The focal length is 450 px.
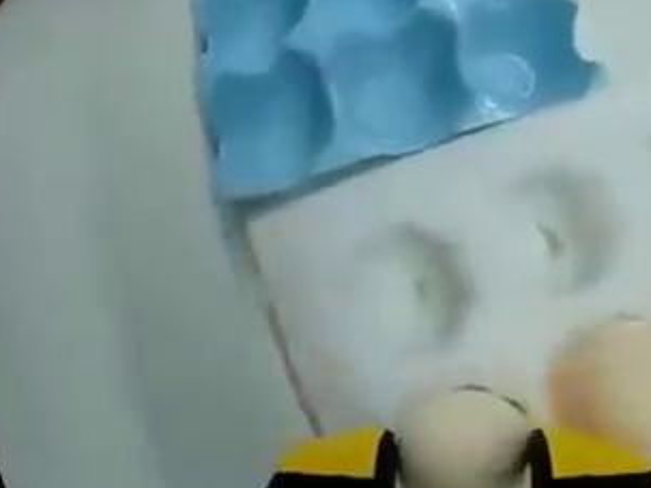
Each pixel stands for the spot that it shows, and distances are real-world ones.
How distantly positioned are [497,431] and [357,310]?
5.6cm

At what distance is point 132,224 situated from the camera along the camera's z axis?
7.80 inches

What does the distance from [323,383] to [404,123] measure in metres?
0.09

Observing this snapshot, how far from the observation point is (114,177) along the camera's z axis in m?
0.20

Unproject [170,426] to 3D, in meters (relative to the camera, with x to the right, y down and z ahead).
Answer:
(-0.073, 0.078, 0.182)

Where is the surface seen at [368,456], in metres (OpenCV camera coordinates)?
(0.007, 0.047, 0.092)

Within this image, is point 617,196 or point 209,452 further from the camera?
point 209,452

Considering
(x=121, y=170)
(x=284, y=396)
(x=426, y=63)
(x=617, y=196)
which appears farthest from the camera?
(x=121, y=170)

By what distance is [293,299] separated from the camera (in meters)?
0.14

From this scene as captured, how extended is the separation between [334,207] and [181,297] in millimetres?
85

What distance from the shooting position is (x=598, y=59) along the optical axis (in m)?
0.16

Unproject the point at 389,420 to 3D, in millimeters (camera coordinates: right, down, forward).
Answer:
(17, 54, 130)

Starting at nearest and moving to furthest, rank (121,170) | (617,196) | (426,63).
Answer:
(617,196)
(426,63)
(121,170)

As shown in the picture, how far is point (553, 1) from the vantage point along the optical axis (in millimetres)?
136

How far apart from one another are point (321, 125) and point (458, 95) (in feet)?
0.16

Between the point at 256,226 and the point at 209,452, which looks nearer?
the point at 256,226

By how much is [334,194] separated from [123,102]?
14.1cm

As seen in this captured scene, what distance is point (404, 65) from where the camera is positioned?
0.15 meters

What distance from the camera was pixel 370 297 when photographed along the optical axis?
13.7 cm

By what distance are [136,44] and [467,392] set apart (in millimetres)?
229

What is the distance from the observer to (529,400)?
11.8 centimetres

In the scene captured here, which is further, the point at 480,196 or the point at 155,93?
the point at 155,93

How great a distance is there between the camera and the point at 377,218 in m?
0.14
